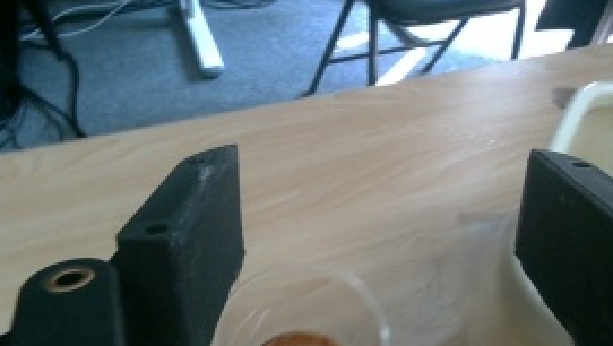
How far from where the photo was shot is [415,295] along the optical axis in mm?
316

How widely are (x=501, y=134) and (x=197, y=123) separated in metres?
0.27

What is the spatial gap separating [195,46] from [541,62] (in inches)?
51.65

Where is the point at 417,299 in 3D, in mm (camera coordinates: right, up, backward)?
(72, -82, -314)

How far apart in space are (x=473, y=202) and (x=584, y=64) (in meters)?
0.28

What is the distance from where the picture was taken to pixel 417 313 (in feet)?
1.01

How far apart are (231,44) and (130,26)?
14.92 inches

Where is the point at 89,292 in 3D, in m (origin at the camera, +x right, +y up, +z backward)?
(-0.028, -0.015, -0.065)

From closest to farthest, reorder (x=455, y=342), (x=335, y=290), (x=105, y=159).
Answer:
1. (x=455, y=342)
2. (x=335, y=290)
3. (x=105, y=159)

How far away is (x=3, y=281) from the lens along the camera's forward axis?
1.048 feet

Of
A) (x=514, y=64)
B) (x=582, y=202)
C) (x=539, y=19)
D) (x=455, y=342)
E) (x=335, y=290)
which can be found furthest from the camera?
(x=539, y=19)

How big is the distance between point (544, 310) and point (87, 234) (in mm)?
299

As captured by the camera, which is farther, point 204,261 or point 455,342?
point 455,342

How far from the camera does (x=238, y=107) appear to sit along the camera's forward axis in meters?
1.46

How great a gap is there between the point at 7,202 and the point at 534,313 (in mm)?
359

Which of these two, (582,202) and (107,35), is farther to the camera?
(107,35)

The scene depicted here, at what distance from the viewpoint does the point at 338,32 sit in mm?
1231

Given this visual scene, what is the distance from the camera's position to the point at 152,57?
64.44 inches

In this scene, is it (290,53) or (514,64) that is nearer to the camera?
(514,64)

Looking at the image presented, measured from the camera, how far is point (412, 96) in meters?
0.48

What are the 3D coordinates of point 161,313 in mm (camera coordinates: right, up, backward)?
(-21, -21, -73)

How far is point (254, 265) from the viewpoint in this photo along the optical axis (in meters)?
0.33

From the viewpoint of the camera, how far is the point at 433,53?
1.64 meters
